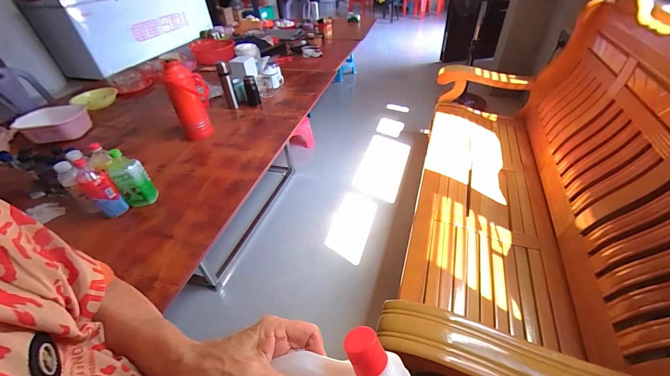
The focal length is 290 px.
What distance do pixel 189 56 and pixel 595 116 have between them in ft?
8.52

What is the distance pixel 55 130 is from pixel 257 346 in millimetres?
1840

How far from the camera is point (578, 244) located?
967mm

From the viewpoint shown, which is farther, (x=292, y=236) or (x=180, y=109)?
(x=292, y=236)

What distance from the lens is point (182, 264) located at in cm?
85.0

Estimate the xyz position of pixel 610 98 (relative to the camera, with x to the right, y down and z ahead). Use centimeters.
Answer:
(107.8, -35.3, 112.5)

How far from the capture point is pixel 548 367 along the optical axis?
1.926 ft

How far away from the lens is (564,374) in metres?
0.58

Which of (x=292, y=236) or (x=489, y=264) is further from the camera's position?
(x=292, y=236)

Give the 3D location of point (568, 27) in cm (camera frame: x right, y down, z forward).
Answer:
(158.0, -108.4, 194.0)

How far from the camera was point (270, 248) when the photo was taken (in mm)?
1488

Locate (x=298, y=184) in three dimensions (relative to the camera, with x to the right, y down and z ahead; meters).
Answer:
(-0.235, -0.023, 1.830)

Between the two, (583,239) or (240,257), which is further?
(240,257)

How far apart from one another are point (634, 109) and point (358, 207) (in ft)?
3.96

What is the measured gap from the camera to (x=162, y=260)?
86.8 centimetres

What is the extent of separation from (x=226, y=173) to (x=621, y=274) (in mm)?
1304

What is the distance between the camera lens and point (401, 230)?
1510 mm

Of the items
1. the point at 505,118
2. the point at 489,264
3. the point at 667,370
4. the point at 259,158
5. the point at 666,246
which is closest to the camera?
the point at 667,370

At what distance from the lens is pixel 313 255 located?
1.46m

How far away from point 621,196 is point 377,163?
1.32 meters

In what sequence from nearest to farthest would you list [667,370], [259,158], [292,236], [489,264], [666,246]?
[667,370] < [666,246] < [489,264] < [259,158] < [292,236]

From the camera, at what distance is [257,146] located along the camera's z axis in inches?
51.36

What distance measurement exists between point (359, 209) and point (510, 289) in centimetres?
87.9
